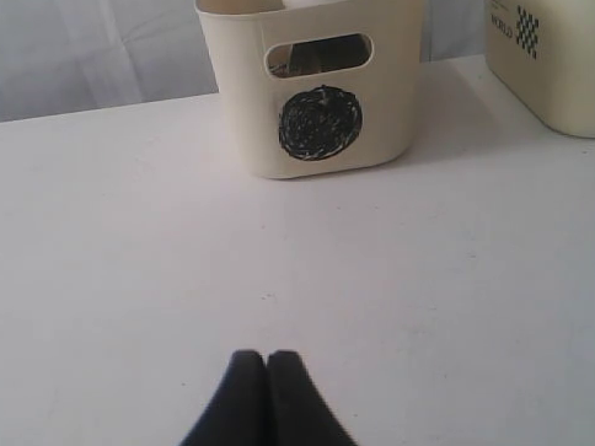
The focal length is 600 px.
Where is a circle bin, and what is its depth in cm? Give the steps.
Location: (317, 81)
Edges: (215, 71), (418, 71)
Size in the image = 418 - 215 = 203 px
Actual size ≈ 15.8 cm
Distance = focal length · actual size / size in the image = 600 · 15.8 / 203 = 46.7 cm
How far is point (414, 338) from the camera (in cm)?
34.6
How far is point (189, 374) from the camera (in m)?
0.348
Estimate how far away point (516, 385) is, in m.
0.310
